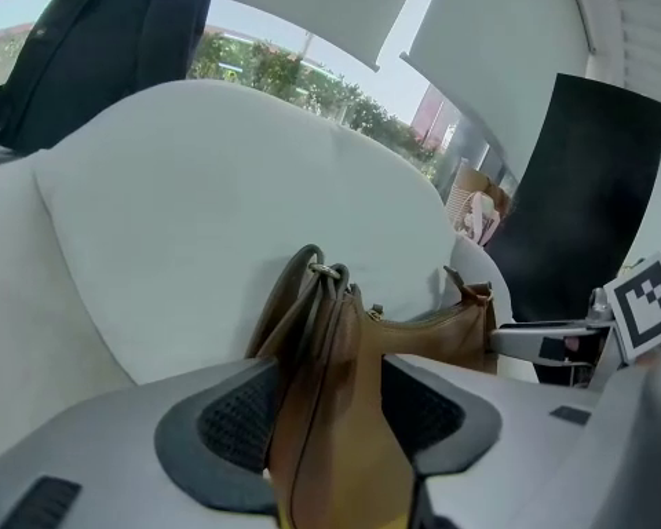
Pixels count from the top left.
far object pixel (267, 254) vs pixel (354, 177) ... pixel (354, 177)
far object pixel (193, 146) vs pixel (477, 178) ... pixel (477, 178)
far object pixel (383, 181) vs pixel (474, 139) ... pixel (474, 139)
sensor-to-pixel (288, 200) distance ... 15.0 cm
